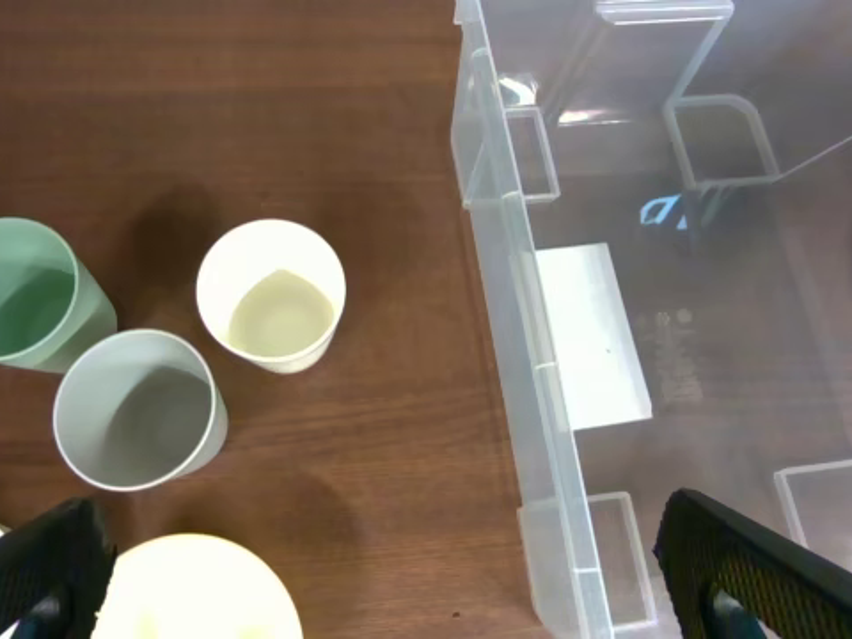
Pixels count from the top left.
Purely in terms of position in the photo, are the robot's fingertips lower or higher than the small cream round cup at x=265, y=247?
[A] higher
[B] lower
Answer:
B
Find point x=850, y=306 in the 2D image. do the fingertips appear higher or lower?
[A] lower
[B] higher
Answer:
A
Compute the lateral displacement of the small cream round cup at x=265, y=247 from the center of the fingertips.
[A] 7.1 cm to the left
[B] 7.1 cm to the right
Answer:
A
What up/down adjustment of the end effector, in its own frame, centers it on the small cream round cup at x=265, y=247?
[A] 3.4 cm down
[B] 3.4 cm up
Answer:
A
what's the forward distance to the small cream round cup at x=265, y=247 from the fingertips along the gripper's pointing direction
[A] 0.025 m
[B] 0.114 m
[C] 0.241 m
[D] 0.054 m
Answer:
C
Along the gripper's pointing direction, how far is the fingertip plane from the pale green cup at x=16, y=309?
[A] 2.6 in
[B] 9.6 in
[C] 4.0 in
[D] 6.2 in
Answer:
B
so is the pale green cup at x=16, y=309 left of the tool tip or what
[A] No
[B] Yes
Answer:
B
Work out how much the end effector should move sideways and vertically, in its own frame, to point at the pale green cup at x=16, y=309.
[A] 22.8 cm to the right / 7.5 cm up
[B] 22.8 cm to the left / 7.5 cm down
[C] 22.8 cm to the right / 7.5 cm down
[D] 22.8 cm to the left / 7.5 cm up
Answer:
B
